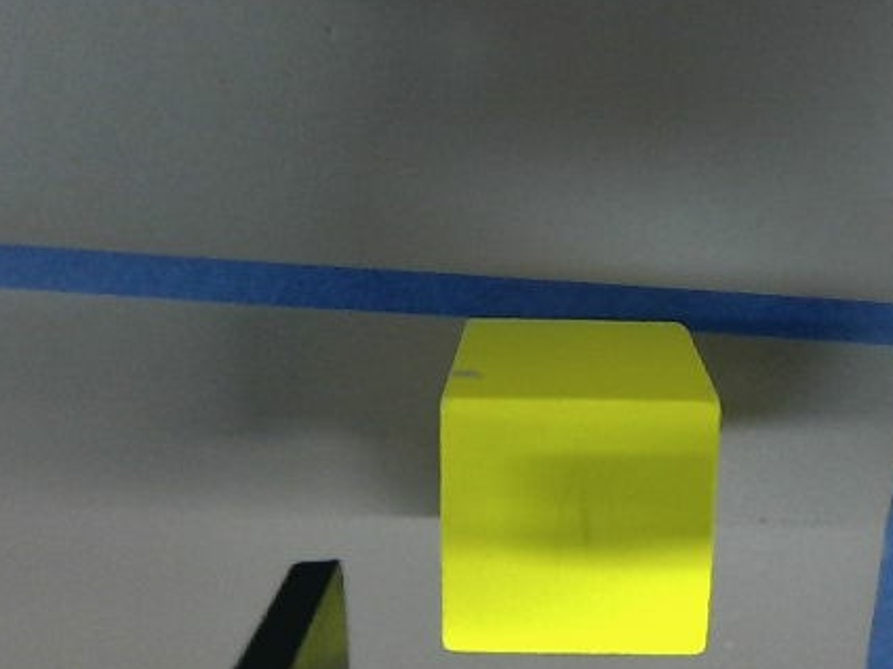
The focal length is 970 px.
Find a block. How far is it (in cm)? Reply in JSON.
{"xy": [580, 426], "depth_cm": 15.9}
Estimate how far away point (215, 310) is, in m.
0.21
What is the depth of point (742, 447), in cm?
21.7
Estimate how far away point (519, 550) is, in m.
0.16
